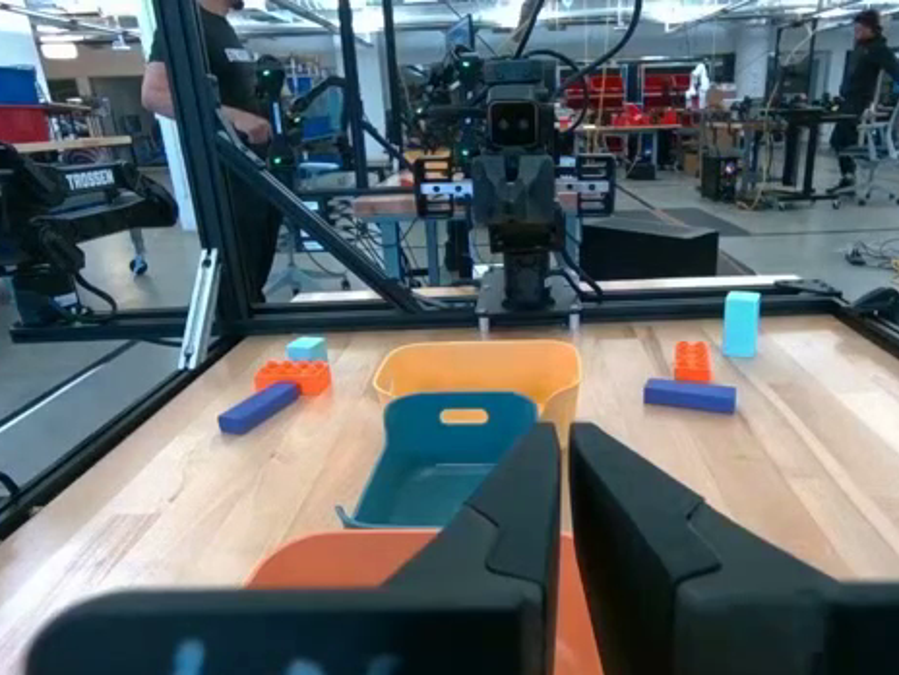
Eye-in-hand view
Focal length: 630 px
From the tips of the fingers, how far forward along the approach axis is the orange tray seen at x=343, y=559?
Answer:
approx. 138mm
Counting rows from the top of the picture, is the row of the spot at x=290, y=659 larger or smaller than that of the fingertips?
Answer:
larger
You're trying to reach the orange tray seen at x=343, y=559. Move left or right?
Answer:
left
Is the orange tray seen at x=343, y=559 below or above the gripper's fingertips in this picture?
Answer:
below
